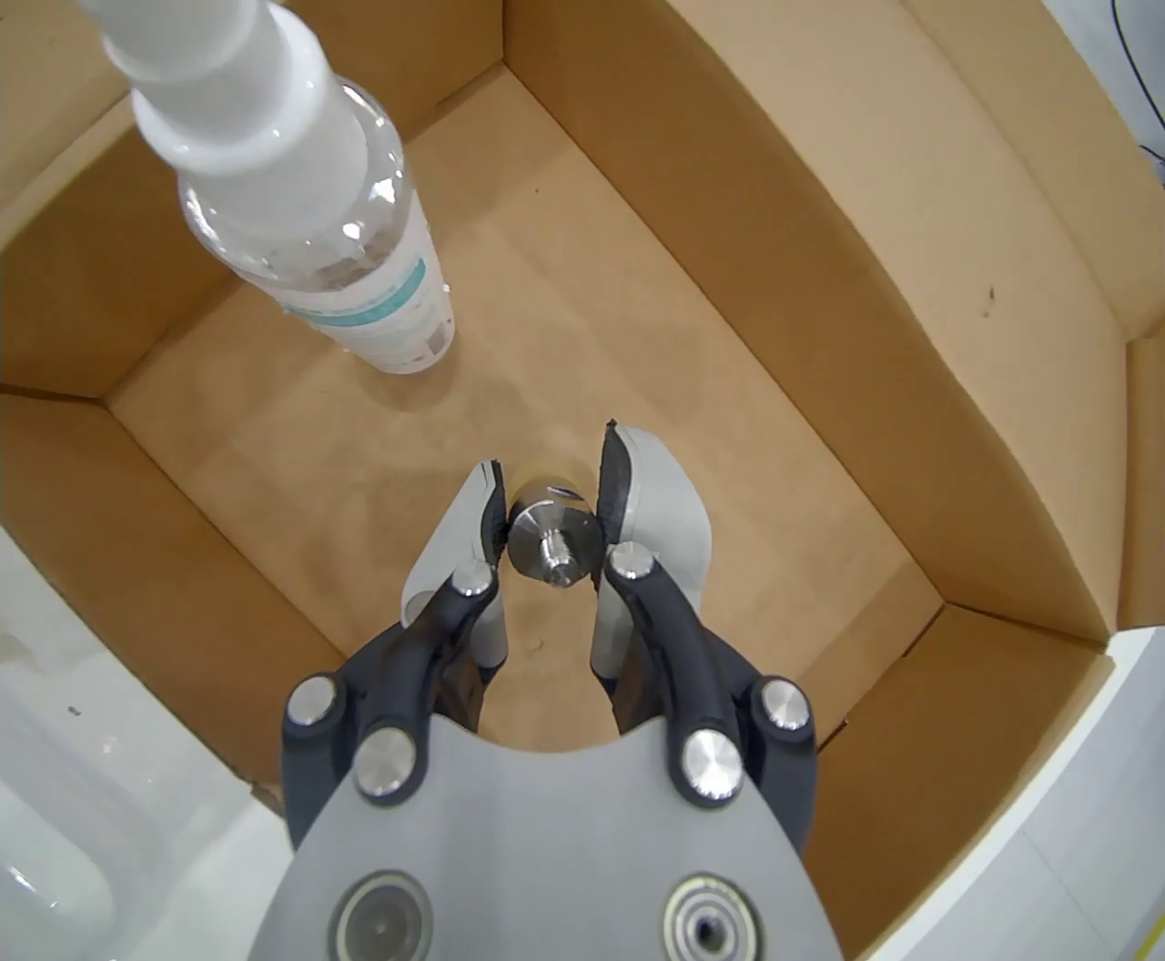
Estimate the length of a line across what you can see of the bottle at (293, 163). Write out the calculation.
True span ≈ 3.9 cm
Opposite edges: (185, 220), (386, 115)
Apparent span = √((386 − 185)² + (220 − 115)²) = 227 px
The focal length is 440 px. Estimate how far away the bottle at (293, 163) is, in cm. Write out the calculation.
Depth = focal length × true span ÷ apparent span = 440 × 3.9 ÷ 227 = 7.6 cm
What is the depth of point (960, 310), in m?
0.129
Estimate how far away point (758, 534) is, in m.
0.183
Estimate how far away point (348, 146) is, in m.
0.065
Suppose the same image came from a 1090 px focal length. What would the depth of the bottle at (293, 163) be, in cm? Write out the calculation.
Depth = focal length × true span ÷ apparent span = 1090 × 3.9 ÷ 227 = 18.7 cm
